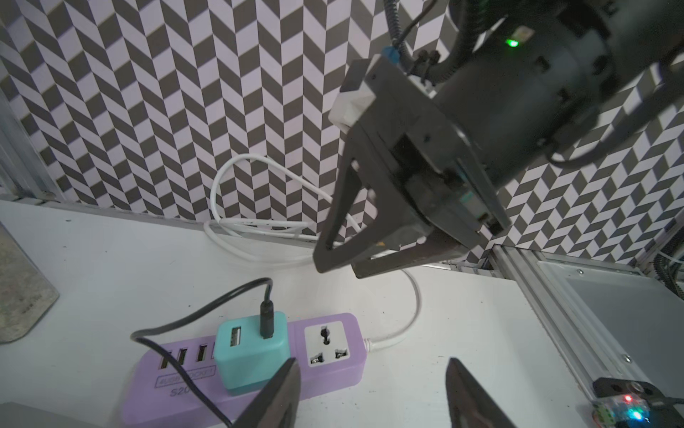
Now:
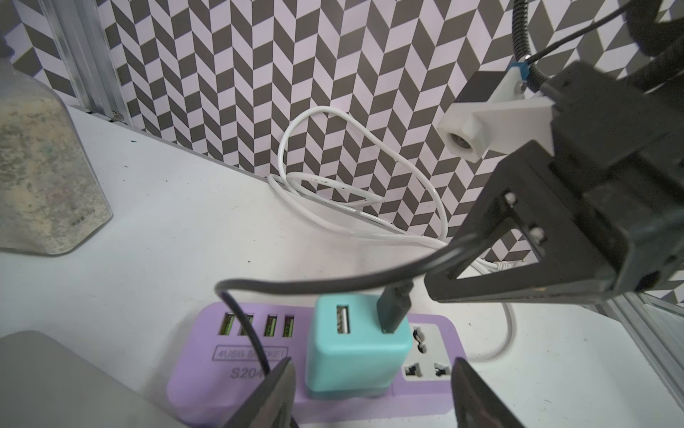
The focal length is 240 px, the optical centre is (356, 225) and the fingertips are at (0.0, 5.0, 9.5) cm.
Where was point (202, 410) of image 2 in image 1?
[151, 422]
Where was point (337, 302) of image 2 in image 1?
[232, 325]
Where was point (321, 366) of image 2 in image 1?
[223, 371]
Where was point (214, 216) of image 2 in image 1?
[155, 273]
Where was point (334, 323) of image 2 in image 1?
[229, 340]
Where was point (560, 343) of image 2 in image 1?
[459, 309]
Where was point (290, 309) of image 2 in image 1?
[213, 338]
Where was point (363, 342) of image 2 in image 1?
[249, 348]
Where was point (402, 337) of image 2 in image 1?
[278, 338]
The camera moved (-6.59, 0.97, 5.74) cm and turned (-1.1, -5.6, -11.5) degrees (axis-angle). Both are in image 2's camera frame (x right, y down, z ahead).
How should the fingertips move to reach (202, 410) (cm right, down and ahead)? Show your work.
Same point in image 1: (151, 422)
Lens distortion: small, but non-square pixels can throw off triangulation
Depth ≈ 10.4 cm
Right of the camera ≈ -6.8 cm
Down from the camera ≈ 7.5 cm
From the fingertips = (right, down, depth) − fingertips = (-6.8, 7.5, 10.4) − (0.0, 5.0, 9.5) = (-6.8, 2.5, 0.9) cm
Between the fingers? no
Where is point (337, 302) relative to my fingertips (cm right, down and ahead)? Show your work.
Same point in image 1: (232, 325)
Lens distortion: small
Corrected for the turn = (232, 325) rotated by (1.1, 5.6, 11.5) degrees = (245, 292)
Parallax in x = 245 − 337 = -92 px
Pixels from centre = 245 − 356 = -111 px
Depth = (focal length × move right − pixels from centre × move ahead) ÷ parallax = (240 × (-6.59) − (-111) × 5.74) ÷ (-92) = (-1581.6 − (-637.14)) ÷ (-92) = -944.46 ÷ (-92) = 10.3 cm
Right of the camera ≈ -0.8 cm
Down from the camera ≈ 3.1 cm
From the fingertips = (right, down, depth) − fingertips = (-0.8, 3.1, 10.3) − (0.0, 5.0, 9.5) = (-0.8, -1.9, 0.8) cm
Between the fingers? maybe
